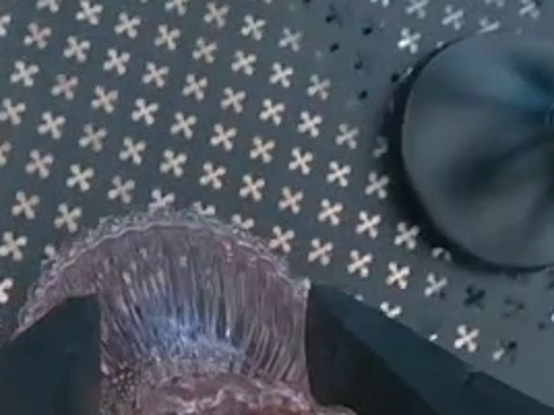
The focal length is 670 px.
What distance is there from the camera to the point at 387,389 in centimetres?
8.2

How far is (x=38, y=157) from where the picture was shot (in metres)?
0.168

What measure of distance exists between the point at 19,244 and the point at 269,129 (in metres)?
0.075

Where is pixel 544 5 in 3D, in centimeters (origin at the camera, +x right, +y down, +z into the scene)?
(7.8, -6.1, 22.0)

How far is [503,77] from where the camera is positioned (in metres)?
0.195

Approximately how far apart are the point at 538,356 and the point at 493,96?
7.2cm

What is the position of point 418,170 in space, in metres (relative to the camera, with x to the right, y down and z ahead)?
(0.036, -0.010, 0.189)

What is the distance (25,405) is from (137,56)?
133 millimetres

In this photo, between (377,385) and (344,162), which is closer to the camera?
(377,385)

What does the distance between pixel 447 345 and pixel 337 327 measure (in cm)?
10.8

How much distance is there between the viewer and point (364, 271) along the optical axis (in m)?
0.190

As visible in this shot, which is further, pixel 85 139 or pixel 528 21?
pixel 528 21

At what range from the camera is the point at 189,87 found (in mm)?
183

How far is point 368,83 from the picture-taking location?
0.200 m

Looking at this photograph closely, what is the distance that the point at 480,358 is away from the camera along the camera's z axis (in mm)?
196

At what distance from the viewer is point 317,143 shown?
19.2cm

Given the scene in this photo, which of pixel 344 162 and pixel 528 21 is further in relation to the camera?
pixel 528 21

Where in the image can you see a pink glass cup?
(191, 345)
